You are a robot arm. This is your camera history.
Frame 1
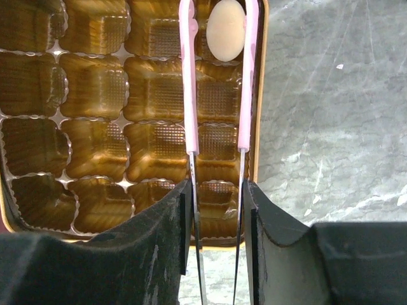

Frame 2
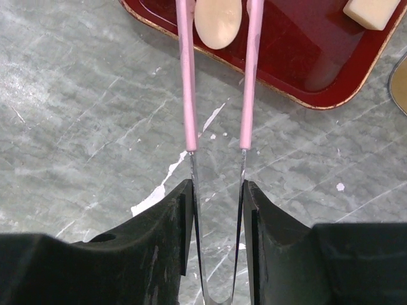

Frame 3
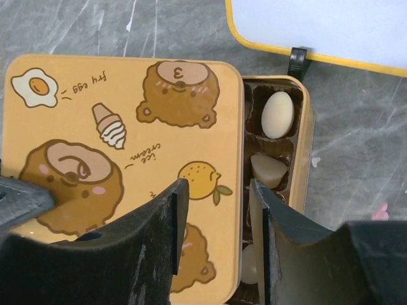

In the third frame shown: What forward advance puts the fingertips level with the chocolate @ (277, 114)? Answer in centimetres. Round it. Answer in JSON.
{"estimate_cm": 9}
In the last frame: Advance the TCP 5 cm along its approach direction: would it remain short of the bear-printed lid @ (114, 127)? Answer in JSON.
{"estimate": true}
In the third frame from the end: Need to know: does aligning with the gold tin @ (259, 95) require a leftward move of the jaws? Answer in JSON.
{"estimate": false}
